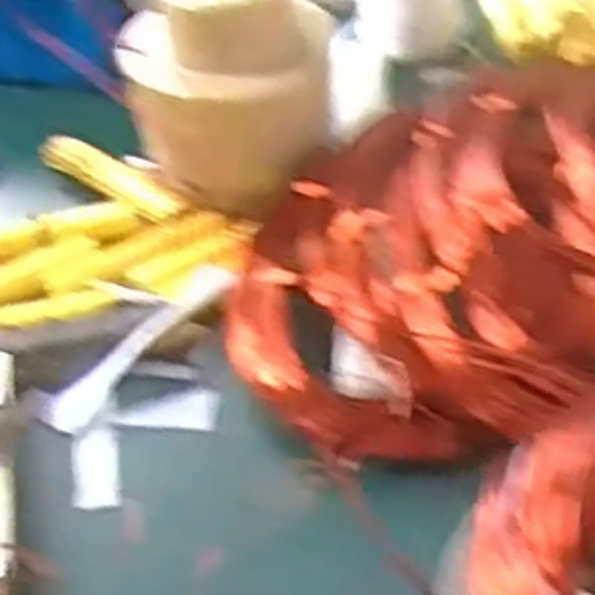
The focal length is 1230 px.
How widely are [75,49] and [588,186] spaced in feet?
1.094

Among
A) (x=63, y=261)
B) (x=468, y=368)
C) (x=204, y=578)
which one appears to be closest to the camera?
(x=204, y=578)

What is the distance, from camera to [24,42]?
0.742 meters

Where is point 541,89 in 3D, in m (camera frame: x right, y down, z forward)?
(0.134, -0.115, 0.681)

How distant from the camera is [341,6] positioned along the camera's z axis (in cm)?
81.7

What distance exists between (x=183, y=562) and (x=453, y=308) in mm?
169

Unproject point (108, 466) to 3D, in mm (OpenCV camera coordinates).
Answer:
(-84, 75, 544)

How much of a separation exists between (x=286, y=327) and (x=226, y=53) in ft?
0.470

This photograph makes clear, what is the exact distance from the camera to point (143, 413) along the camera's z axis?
0.567m

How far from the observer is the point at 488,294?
0.575 metres

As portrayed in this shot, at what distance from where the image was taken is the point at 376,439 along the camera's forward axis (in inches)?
21.10

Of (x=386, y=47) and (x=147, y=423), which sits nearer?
(x=147, y=423)

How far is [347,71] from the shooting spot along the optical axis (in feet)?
2.542

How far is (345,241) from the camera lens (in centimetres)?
57.7

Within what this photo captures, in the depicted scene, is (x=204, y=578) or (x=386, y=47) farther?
(x=386, y=47)

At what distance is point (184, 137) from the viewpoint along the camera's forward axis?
26.23 inches

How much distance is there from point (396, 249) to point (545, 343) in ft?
0.265

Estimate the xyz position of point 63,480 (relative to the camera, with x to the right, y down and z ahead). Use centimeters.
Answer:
(-10.2, 8.0, 53.3)

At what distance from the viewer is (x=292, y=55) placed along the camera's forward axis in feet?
2.010

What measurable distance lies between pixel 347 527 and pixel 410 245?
140mm

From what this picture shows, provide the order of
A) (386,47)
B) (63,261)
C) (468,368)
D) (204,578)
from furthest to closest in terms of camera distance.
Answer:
1. (386,47)
2. (63,261)
3. (468,368)
4. (204,578)

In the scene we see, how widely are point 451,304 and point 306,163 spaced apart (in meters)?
0.131
